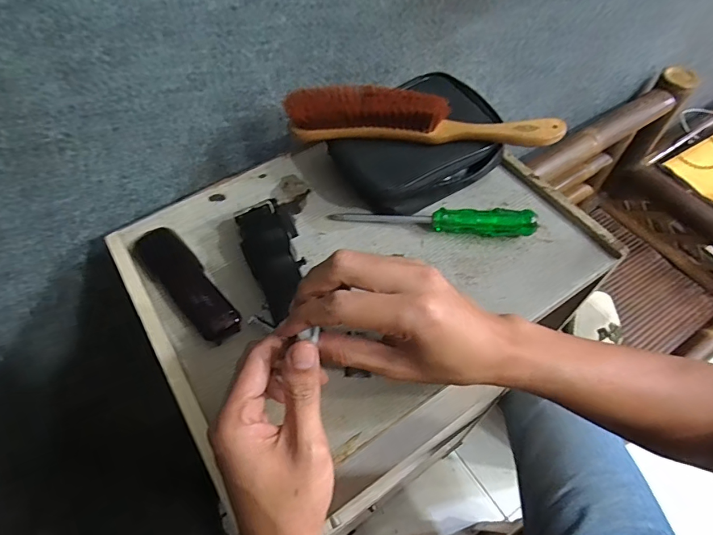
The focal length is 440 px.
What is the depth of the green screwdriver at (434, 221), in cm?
42.0
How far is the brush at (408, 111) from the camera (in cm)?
42.0
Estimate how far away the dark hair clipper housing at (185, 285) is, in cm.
39.4
